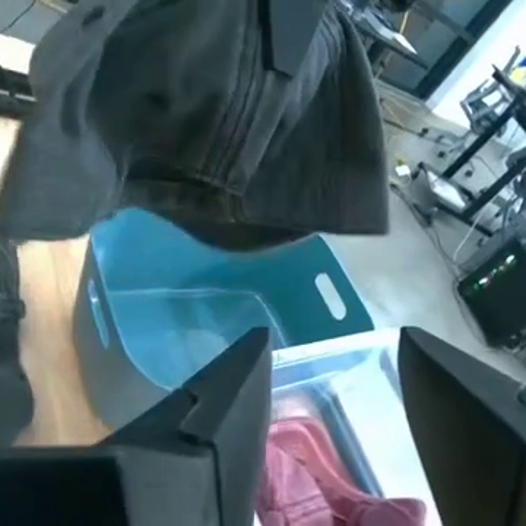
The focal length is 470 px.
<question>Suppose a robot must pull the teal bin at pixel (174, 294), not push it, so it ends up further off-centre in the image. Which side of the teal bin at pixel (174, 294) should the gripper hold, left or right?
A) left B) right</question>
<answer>A</answer>
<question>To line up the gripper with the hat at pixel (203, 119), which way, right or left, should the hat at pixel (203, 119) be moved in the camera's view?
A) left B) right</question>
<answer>B</answer>
